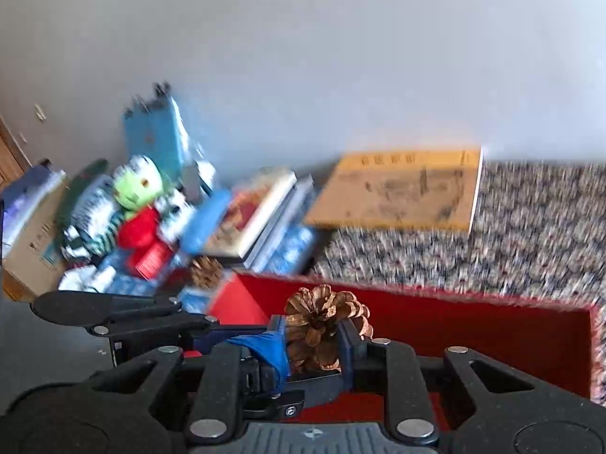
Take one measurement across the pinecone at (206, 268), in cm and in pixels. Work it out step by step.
Real size ≈ 5.0 cm
Opposite edges: (201, 288), (210, 257)
Size in the image = √((210 − 201)² + (288 − 257)²) = 32 px
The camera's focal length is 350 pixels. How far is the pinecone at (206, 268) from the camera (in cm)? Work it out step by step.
Depth = focal length × real size / size in the image = 350 × 5.0 / 32 = 54.7 cm
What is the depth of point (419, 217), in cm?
44.9
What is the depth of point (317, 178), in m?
0.699
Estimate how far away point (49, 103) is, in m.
1.037
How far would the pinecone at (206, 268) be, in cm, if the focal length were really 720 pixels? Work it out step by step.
Depth = focal length × real size / size in the image = 720 × 5.0 / 32 = 112.5 cm
